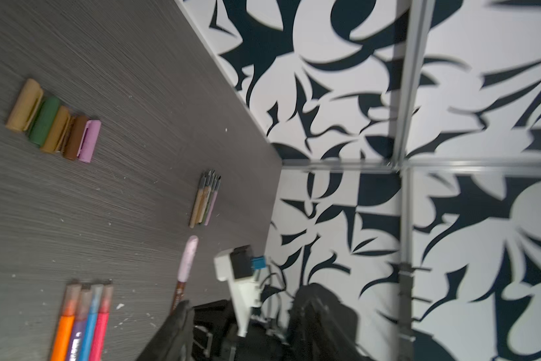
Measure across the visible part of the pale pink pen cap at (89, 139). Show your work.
Actual span ≈ 5.8 cm
Opposite edges: (83, 162), (95, 120)
Apparent span = √((95 − 83)² + (162 − 120)²) = 44 px
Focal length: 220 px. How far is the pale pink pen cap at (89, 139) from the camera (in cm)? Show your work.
Depth = focal length × actual span ÷ apparent span = 220 × 5.8 ÷ 44 = 29.0 cm
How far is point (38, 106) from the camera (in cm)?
26.0
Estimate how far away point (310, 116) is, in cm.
69.5
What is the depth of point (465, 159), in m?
0.687
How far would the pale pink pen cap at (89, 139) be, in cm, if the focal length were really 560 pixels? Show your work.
Depth = focal length × actual span ÷ apparent span = 560 × 5.8 ÷ 44 = 73.8 cm
